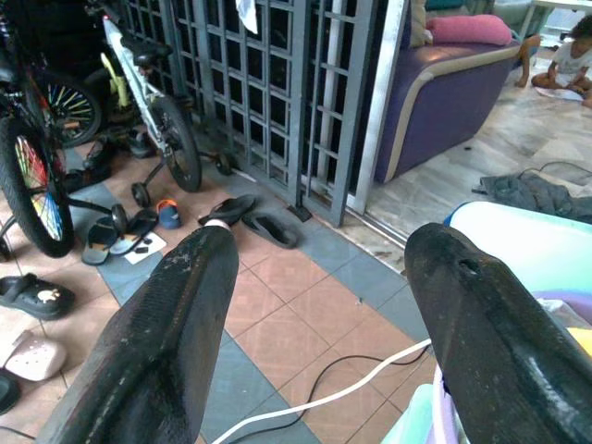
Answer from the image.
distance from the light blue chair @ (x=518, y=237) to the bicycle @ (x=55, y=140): 142.6 cm
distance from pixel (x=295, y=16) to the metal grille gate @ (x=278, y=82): 24.7 cm
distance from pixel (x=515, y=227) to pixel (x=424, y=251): 36.7 cm
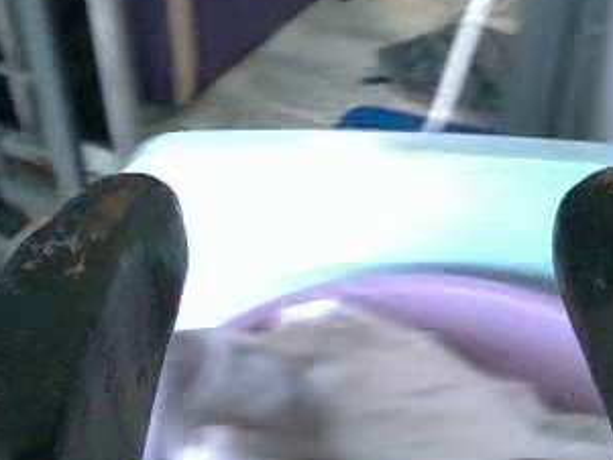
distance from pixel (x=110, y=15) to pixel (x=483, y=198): 86.5 cm
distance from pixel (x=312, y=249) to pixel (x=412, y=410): 12.7 cm
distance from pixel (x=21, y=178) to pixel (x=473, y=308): 103.1 cm
